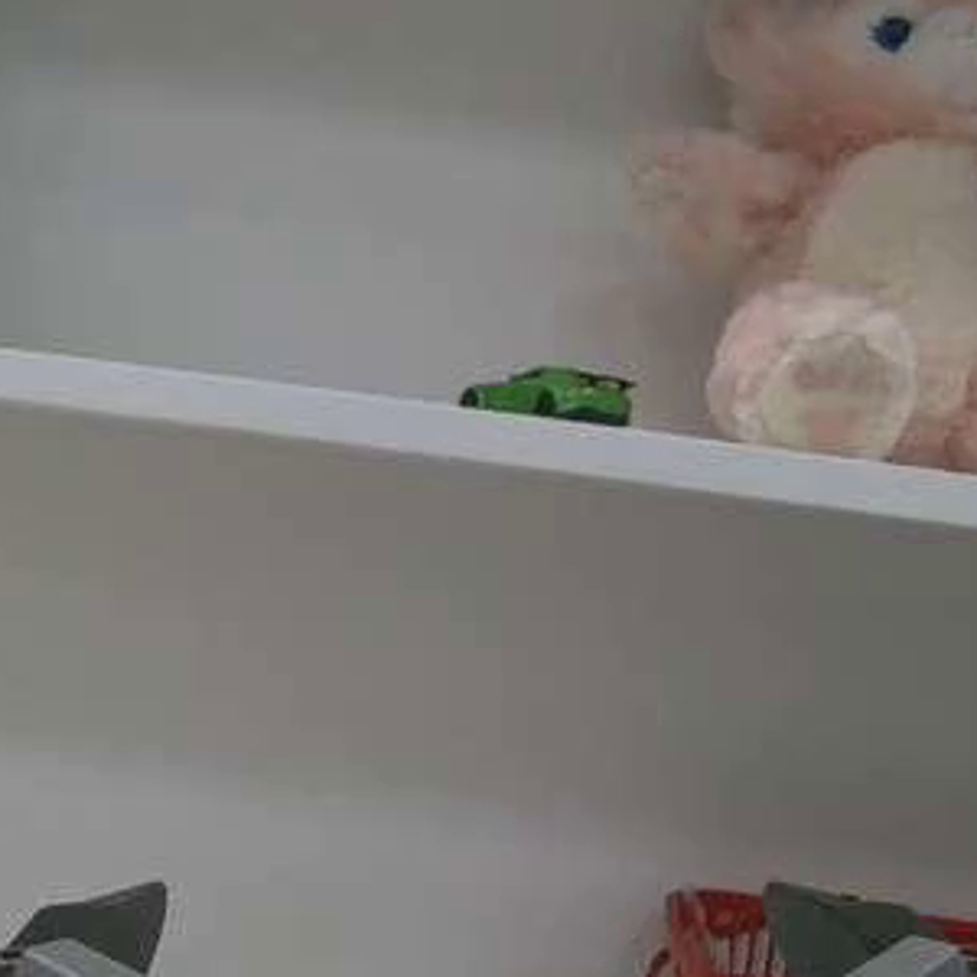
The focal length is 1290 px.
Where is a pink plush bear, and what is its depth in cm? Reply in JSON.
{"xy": [906, 262], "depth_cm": 55.8}
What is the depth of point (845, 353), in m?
0.48
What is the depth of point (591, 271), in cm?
68.5
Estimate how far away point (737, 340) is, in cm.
52.3
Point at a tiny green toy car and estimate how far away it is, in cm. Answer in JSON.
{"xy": [545, 392], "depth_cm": 50.6}
